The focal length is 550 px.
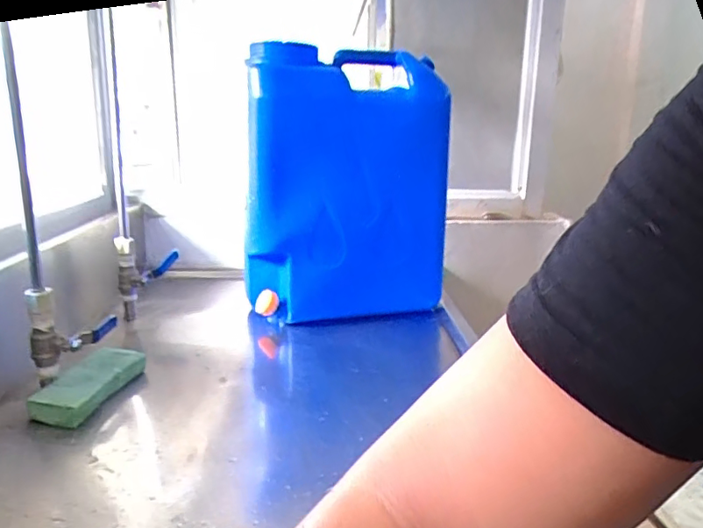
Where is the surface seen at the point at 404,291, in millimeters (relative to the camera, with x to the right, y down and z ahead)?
(89, 46, 920)

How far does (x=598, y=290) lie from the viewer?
0.653ft

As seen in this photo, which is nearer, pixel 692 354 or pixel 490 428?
pixel 692 354

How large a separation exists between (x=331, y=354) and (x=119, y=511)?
1.253 ft

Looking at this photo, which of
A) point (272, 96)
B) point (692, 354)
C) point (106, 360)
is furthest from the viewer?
point (272, 96)

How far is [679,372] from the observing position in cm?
18.3

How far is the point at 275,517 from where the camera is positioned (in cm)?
46.8

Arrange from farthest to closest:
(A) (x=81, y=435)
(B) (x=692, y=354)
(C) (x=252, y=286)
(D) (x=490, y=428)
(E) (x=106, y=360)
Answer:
1. (C) (x=252, y=286)
2. (E) (x=106, y=360)
3. (A) (x=81, y=435)
4. (D) (x=490, y=428)
5. (B) (x=692, y=354)

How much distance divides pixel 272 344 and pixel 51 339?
334 millimetres

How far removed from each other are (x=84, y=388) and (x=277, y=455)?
24.5 centimetres

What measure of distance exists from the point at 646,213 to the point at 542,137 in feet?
3.460

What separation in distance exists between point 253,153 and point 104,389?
14.52 inches

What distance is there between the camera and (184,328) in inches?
38.01

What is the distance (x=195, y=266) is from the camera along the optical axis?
1.155m

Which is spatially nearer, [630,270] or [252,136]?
[630,270]

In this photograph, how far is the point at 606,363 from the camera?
19.1cm

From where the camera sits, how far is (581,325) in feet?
0.650

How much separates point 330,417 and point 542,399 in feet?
1.496

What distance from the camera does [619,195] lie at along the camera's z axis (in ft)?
0.689

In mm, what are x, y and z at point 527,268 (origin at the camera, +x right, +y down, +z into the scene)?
(374, 10, 1171)

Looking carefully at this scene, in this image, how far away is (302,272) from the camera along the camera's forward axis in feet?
2.765

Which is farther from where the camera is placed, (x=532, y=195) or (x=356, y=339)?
(x=532, y=195)

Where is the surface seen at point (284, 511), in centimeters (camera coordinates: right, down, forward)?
(-5.8, 21.4, 47.6)
